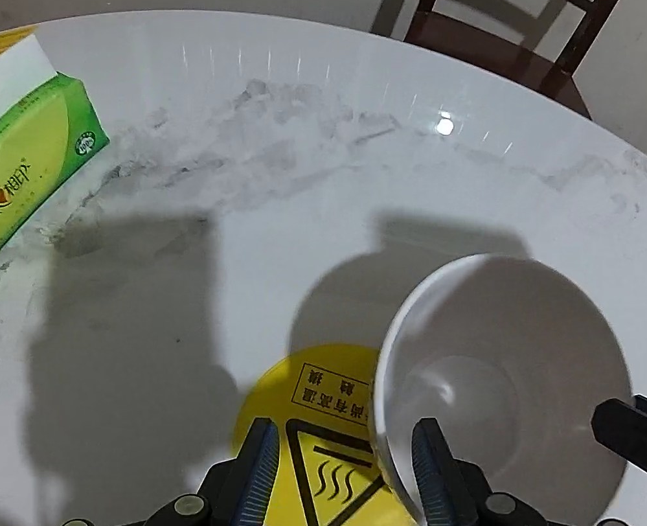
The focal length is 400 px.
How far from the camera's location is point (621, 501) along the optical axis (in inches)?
6.11

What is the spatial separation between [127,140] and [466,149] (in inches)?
8.86

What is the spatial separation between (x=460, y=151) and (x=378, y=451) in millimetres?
213

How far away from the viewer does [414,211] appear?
8.84 inches

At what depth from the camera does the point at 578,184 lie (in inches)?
10.37

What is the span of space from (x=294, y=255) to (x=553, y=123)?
0.266 metres

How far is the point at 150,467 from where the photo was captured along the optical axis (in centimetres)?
14.7

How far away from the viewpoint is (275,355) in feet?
0.581

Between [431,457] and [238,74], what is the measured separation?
0.899 feet

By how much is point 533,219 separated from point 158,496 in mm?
267

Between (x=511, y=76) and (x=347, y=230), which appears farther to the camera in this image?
(x=511, y=76)

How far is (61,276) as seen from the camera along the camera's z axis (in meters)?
0.182

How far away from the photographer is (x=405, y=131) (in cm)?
25.6

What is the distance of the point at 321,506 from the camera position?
0.484 ft

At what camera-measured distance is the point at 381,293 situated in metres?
0.198

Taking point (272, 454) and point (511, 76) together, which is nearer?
point (272, 454)

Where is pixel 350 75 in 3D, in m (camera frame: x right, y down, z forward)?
(0.018, -0.143, 0.279)

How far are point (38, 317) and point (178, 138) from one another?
13.3 cm

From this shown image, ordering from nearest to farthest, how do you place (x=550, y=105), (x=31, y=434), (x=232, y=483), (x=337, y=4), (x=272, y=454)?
(x=232, y=483) → (x=272, y=454) → (x=31, y=434) → (x=550, y=105) → (x=337, y=4)

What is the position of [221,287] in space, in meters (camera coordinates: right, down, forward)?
(-0.050, 0.011, 0.190)

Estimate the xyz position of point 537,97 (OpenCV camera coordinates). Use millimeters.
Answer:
(194, -163, 312)

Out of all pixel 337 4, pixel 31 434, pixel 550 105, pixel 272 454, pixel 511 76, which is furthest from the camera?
pixel 337 4

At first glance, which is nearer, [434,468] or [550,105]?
[434,468]
